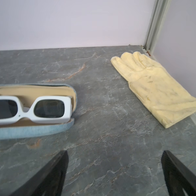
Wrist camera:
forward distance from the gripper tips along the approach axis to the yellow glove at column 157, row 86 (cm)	20.1
